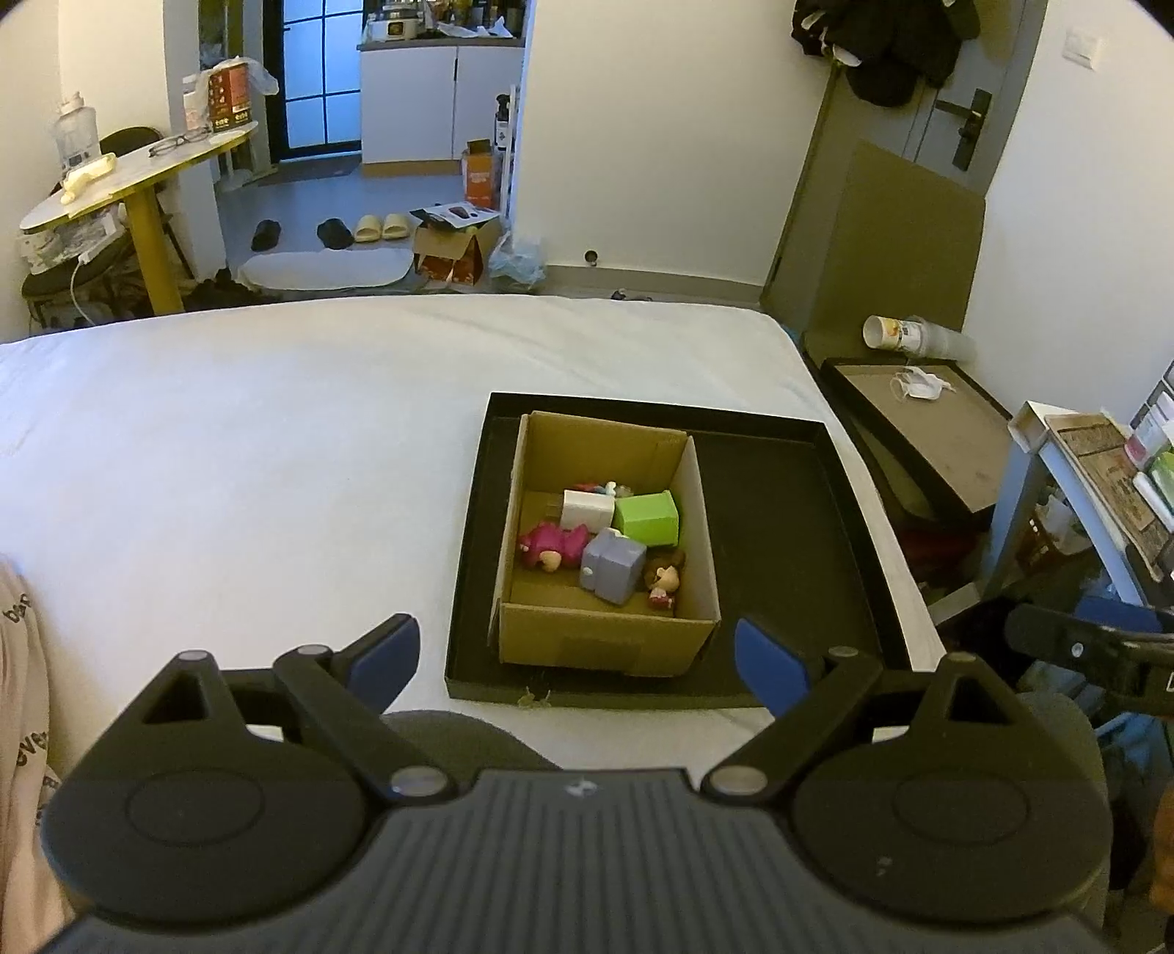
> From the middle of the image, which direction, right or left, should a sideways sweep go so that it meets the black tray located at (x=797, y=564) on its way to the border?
Right
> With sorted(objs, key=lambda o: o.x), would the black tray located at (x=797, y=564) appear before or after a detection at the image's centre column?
After
